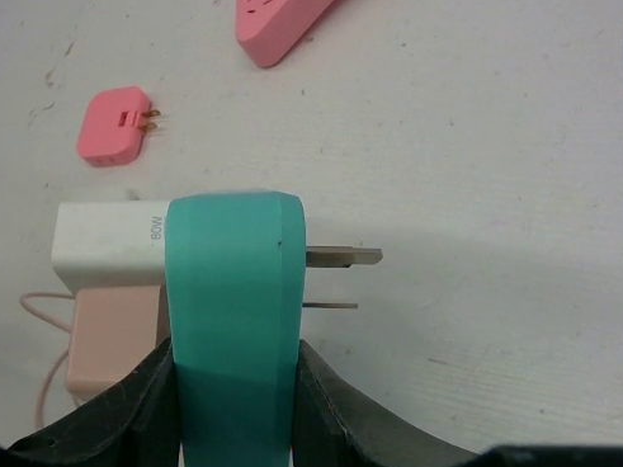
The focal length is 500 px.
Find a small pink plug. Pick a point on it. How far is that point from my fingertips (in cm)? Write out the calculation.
Where the fingertips would meet: at (236, 351), depth ≈ 14.9 cm
Small pink plug: at (117, 123), depth ≈ 39.9 cm
Forward = object depth - fingertip depth = 39.9 - 14.9 = 25.0 cm
Right of the fingertips ≈ -9.8 cm
Down from the fingertips ≈ -15.2 cm
Straight-line distance = √(forward² + right² + down²) = √(25.0² + (-9.8)² + (-15.2)²) = 30.9 cm
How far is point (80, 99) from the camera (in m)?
0.453
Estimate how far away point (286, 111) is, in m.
0.356
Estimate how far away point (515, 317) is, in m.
0.254
